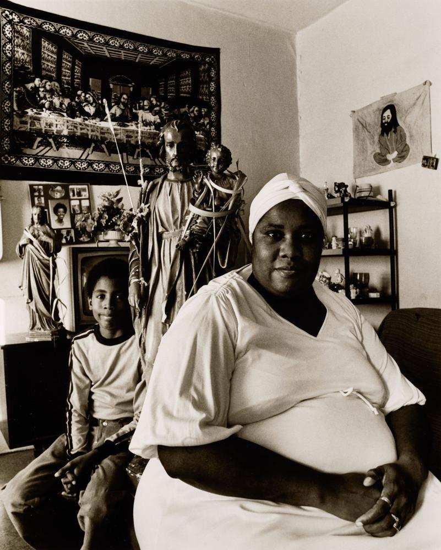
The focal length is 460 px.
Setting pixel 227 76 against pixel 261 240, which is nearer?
pixel 261 240

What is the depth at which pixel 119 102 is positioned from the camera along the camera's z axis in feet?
11.3

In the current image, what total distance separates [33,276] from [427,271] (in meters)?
2.65

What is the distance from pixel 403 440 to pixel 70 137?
9.63 ft

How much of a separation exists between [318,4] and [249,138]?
1.22 metres

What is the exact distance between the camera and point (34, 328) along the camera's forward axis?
115 inches

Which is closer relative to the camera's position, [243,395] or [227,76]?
[243,395]

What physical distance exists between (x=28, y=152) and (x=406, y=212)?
2691mm

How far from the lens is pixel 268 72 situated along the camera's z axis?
4.15 meters

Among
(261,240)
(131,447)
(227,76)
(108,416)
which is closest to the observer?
(131,447)

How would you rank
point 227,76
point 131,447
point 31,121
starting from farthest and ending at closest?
point 227,76
point 31,121
point 131,447

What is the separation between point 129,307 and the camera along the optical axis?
103 inches

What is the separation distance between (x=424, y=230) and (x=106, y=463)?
255 cm

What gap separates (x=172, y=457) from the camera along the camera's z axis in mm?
952

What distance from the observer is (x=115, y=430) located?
2.25 meters

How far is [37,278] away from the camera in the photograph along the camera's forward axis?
2.92m

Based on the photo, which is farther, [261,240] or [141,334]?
[141,334]

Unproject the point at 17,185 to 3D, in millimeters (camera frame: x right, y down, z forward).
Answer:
(-1378, -607, 3092)

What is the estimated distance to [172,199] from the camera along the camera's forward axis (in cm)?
250

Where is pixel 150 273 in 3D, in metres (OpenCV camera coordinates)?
(-0.38, -0.01, 2.49)

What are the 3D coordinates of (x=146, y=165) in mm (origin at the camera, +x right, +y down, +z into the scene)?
(-576, -846, 3531)

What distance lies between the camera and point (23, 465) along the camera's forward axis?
9.55ft

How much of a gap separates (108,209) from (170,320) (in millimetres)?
1296
